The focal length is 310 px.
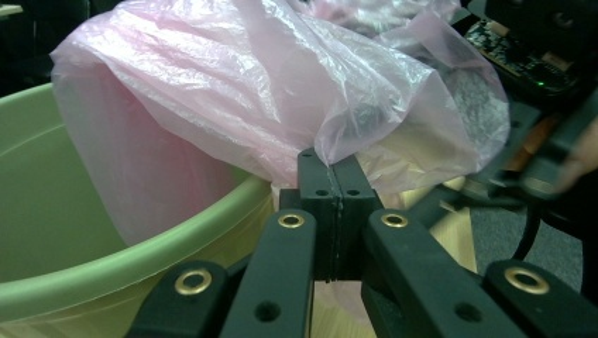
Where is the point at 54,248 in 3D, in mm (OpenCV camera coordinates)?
(-192, 62, 238)

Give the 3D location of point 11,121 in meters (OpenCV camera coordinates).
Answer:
(-0.203, -0.034, 0.214)

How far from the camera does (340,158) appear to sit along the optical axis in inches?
4.28

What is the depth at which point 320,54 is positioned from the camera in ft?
0.392

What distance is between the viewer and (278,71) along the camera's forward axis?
4.95 inches

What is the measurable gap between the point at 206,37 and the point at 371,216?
0.370ft

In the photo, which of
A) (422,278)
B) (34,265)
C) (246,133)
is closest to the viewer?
(422,278)

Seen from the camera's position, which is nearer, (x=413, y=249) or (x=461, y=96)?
(x=413, y=249)

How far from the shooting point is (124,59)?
12.5cm

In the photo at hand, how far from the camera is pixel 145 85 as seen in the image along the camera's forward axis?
0.123 meters

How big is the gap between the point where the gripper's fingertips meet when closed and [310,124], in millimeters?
20

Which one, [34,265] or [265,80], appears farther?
[34,265]

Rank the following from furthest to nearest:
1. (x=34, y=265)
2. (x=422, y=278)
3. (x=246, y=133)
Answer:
(x=34, y=265) > (x=246, y=133) > (x=422, y=278)

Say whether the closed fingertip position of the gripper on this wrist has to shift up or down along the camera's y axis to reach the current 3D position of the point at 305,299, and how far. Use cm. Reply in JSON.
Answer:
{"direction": "down", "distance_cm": 2.0}

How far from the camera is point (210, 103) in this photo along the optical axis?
12.2 centimetres

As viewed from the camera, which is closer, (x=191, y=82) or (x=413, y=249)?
(x=413, y=249)

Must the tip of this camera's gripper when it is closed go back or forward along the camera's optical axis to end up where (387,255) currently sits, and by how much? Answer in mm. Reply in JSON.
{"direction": "back", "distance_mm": 47}

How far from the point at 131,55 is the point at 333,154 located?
0.095 meters

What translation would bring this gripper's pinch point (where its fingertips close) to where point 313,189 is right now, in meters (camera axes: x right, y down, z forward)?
(-0.006, 0.004, -0.025)

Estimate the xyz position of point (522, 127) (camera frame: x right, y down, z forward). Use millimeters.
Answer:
(100, -19, 135)

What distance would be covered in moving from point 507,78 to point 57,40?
7.898 feet

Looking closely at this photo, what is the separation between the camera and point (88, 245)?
0.265 meters

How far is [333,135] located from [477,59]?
0.236 ft

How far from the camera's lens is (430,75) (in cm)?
11.3

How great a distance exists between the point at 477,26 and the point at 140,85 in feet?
0.519

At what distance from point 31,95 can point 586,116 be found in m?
0.332

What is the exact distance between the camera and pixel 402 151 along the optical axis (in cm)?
12.8
